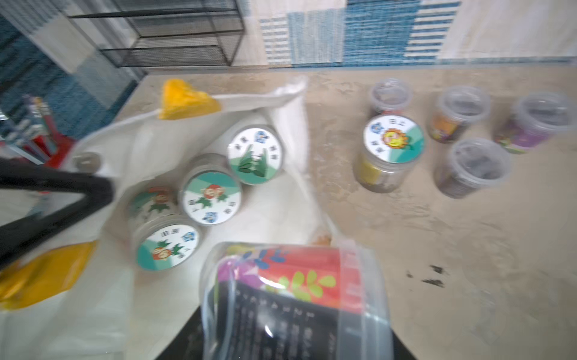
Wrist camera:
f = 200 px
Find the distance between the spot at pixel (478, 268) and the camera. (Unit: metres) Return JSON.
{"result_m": 0.269}
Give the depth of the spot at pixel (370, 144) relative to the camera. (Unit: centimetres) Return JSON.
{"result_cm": 28.1}
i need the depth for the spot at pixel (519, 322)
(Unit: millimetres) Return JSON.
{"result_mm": 240}
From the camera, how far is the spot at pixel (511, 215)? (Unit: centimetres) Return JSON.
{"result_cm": 29.1}
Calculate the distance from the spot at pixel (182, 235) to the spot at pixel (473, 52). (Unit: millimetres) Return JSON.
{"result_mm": 668}
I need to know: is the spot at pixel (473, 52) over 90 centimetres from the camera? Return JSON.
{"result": false}
